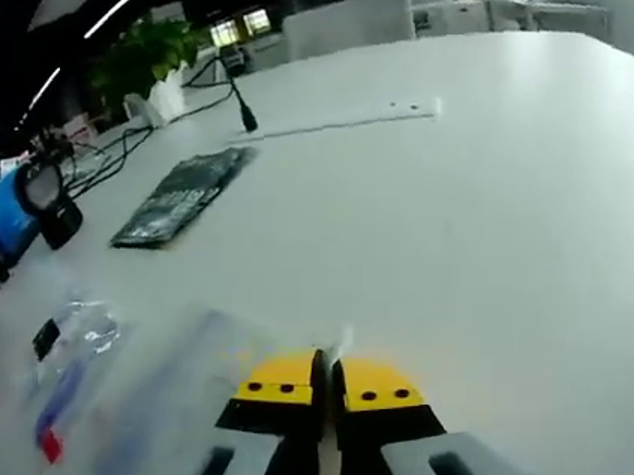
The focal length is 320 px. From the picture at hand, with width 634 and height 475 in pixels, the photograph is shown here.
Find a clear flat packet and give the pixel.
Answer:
(167, 387)

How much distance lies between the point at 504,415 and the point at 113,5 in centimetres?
569.6

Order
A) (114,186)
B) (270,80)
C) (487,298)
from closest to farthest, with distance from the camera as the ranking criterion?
(487,298) < (114,186) < (270,80)

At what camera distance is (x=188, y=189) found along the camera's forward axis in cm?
32.8

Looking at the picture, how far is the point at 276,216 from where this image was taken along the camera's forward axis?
0.247m

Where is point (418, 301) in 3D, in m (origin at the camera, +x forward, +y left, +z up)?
(0.151, -0.050, -0.033)

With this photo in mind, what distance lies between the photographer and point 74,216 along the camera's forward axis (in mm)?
389

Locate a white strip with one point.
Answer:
[339, 117]

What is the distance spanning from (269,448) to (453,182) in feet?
0.674

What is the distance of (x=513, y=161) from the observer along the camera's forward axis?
0.670 ft

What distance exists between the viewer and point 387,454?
55mm

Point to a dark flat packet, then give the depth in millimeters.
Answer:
[183, 191], 330 millimeters

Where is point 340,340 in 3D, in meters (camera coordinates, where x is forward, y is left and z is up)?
(0.149, -0.011, -0.050)

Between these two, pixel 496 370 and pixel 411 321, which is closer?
pixel 496 370

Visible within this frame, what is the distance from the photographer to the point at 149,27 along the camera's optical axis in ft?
2.034

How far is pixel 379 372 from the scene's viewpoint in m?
0.091

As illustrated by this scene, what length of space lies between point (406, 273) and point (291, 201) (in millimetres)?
124

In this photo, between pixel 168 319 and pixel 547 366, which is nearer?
pixel 547 366

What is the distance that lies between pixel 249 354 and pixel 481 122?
0.917 feet

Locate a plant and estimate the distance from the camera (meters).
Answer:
[144,59], 0.639 meters

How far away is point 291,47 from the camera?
0.952 metres

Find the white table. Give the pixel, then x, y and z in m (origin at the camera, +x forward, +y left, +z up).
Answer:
(549, 206), at (0.161, -0.145, 0.016)
